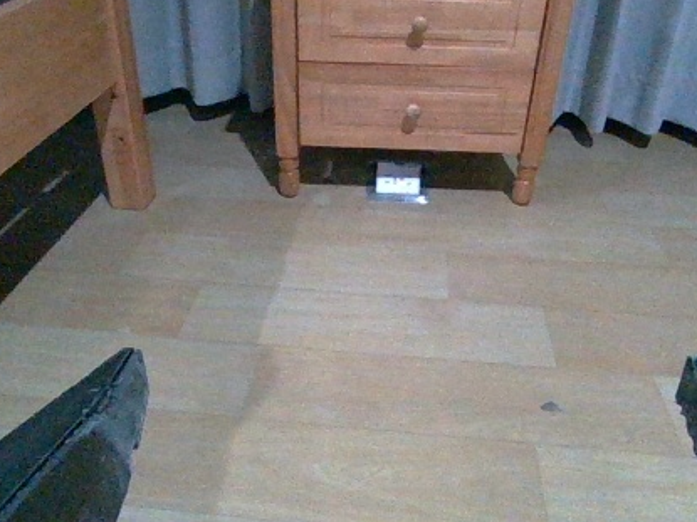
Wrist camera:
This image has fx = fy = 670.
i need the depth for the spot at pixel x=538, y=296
roughly 0.973 m

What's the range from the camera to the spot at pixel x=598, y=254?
roughly 1.062 m

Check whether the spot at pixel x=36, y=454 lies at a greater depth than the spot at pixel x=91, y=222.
no

